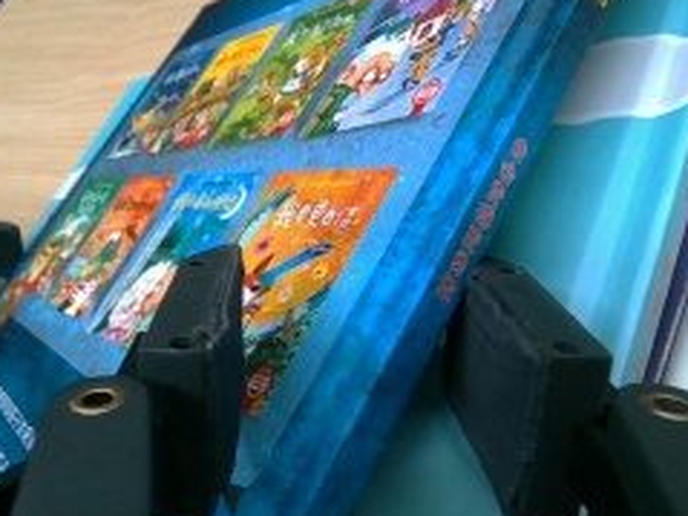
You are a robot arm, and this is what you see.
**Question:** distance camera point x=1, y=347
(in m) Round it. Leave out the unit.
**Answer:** 0.20

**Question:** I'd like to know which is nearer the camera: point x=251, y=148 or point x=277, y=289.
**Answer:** point x=277, y=289

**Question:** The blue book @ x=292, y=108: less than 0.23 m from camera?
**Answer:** yes

